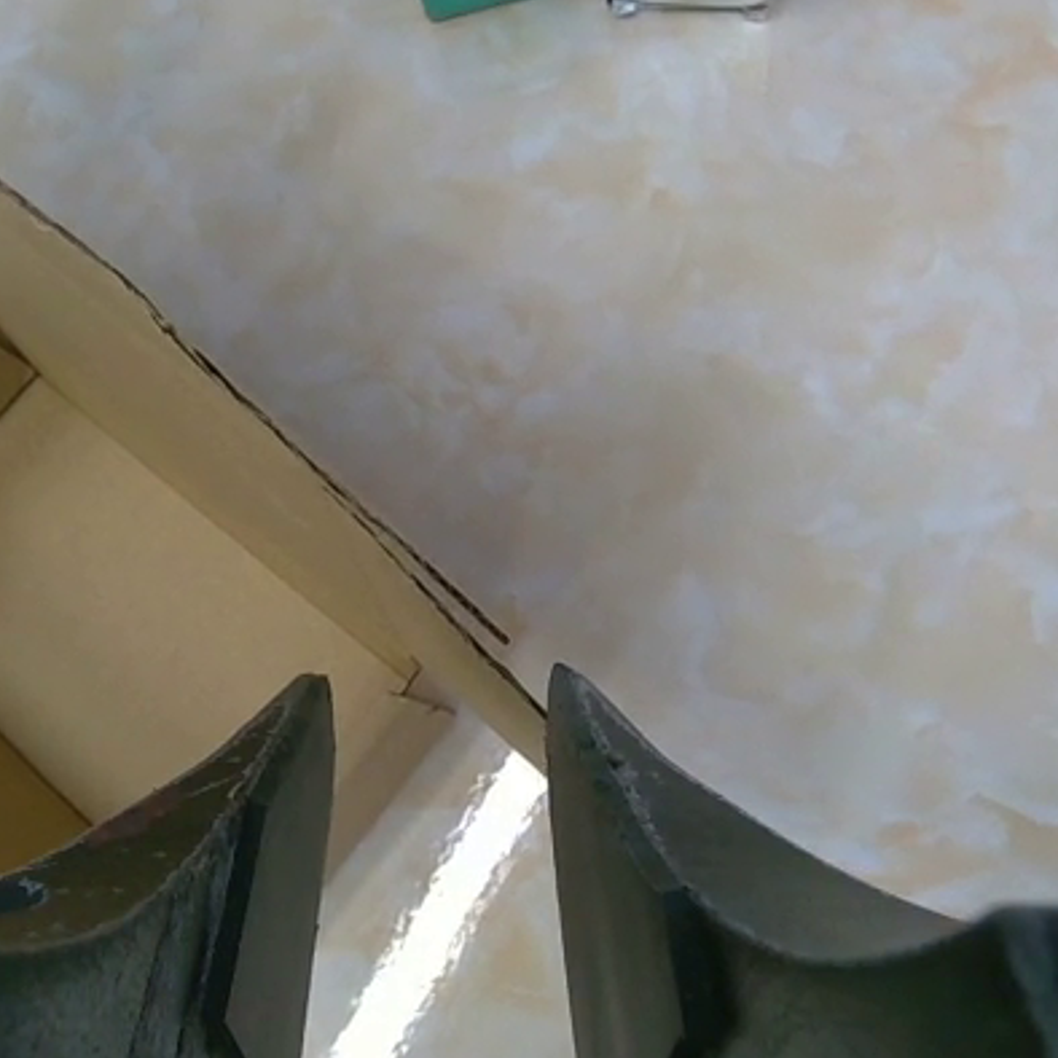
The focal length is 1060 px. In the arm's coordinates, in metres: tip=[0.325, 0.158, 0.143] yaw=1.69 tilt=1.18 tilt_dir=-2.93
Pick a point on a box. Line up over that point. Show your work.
Box: pixel (41, 559)
Spot straight below the gripper: (553, 778)
Offset right in the picture ≈ -0.154 m
Offset up in the picture ≈ 0.068 m
Picture right, in the arm's axes = (cos(yaw), sin(yaw)) = (cos(1.69), sin(1.69)) = (-0.119, 0.993)
Picture up, in the arm's axes = (-sin(yaw), cos(yaw)) = (-0.993, -0.119)
Move = offset right × picture right + offset up × picture up = -0.154 × (-0.119, 0.993) + 0.068 × (-0.993, -0.119) = (-0.049, -0.161) m
New position = tip + move = (0.325, 0.158) + (-0.049, -0.161) = (0.276, -0.003) m
Distance to move = √((-0.049)² + (-0.161)²) = 0.168 m
Lined up already (within 0.02 m)? 0.168 ≥ 0.02, so no
